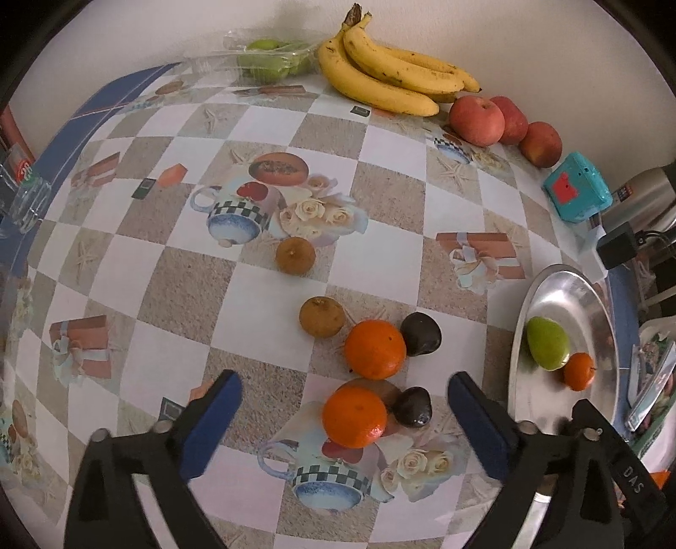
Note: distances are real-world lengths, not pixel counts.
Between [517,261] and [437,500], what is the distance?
228mm

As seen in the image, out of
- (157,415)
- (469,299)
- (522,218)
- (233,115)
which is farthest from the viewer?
(522,218)

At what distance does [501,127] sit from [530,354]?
0.266 m

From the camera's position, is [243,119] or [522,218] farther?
[522,218]

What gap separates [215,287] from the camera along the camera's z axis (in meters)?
0.165

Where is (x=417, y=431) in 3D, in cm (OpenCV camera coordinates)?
(5.2, 9.3, 15.7)

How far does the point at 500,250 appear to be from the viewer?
214mm

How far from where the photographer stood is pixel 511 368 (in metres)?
0.147

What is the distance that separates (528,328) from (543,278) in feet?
0.150

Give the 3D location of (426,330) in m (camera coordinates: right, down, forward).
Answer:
(0.054, 0.021, 0.158)

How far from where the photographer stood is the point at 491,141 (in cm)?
24.3

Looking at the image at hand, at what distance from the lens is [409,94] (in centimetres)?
22.8

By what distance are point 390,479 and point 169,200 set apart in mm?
279

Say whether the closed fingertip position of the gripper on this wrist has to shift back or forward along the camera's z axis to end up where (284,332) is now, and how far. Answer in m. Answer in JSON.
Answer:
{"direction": "forward", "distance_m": 0.034}

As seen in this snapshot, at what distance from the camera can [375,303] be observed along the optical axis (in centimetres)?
18.0

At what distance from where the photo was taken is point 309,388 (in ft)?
0.512

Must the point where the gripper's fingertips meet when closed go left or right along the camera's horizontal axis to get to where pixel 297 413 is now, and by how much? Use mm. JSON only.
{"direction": "left", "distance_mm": 28}

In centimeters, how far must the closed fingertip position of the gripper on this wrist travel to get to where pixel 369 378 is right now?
2.5

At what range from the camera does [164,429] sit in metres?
0.060

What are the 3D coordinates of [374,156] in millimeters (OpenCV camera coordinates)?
(30, -133, 219)

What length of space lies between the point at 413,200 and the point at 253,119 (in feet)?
0.614

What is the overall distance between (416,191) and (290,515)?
278mm

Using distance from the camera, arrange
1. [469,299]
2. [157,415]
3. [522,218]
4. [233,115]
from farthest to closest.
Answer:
[522,218], [233,115], [469,299], [157,415]

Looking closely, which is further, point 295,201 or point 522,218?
point 522,218

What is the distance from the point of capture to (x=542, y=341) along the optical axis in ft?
0.555

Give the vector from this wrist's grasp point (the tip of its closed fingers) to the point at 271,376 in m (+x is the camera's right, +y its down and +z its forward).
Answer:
(-0.045, 0.015, 0.024)

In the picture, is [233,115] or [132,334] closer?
[132,334]
